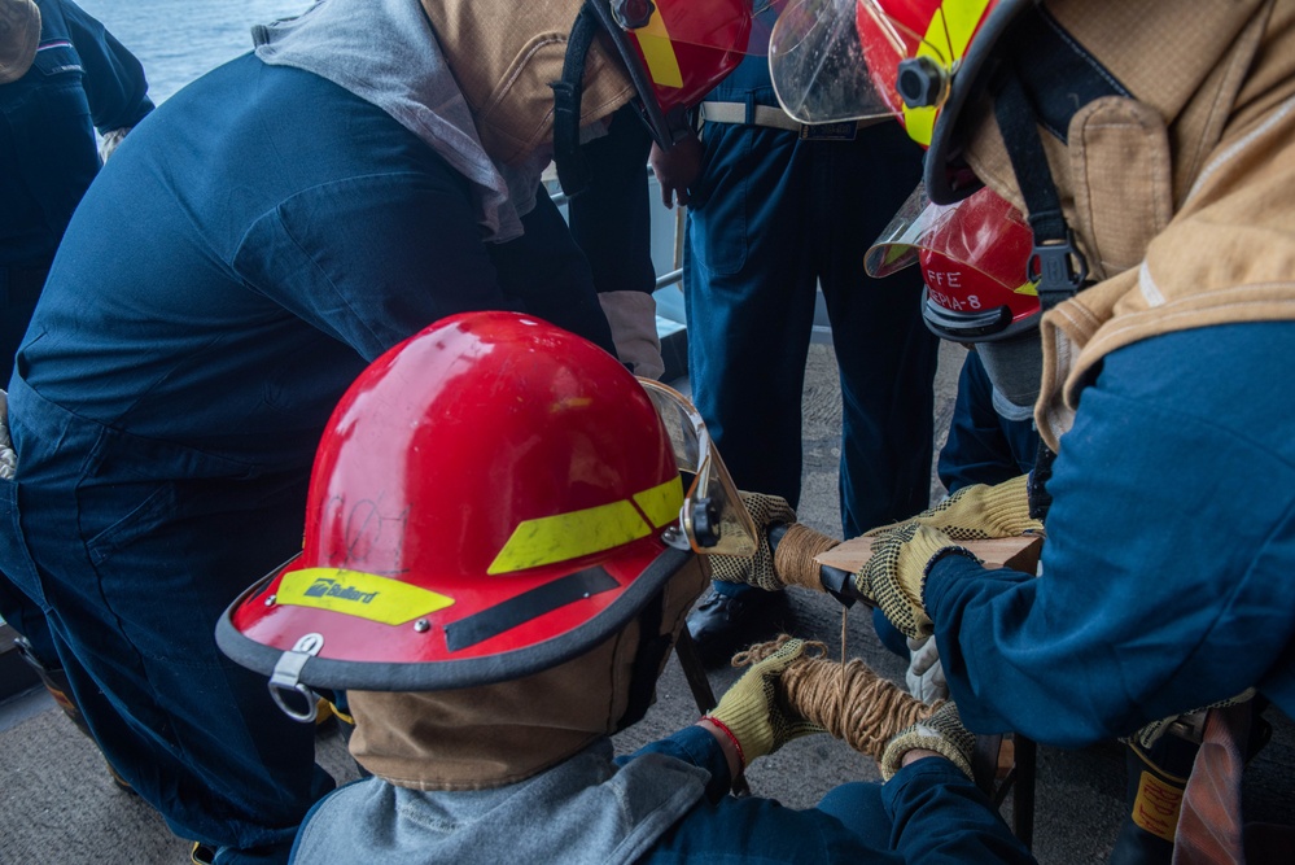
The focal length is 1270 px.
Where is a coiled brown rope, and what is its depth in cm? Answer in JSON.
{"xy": [841, 697], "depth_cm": 116.9}
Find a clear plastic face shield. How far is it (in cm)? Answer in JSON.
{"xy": [707, 484], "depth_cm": 96.3}
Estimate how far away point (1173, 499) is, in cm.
77.1
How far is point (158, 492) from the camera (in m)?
1.228
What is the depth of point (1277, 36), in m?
0.787
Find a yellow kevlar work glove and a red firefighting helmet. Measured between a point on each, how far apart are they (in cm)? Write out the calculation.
Yellow kevlar work glove: at (978, 512), depth ≈ 132.1 cm
Red firefighting helmet: at (481, 515), depth ≈ 89.0 cm
Offset in the image plane ≈ 46.0 cm
Depth offset = 132.1 - 89.0 = 43.1 cm
Straight-line distance = √(offset in the image plane² + depth offset²) = √(46.0² + 43.1²) = 63.0 cm
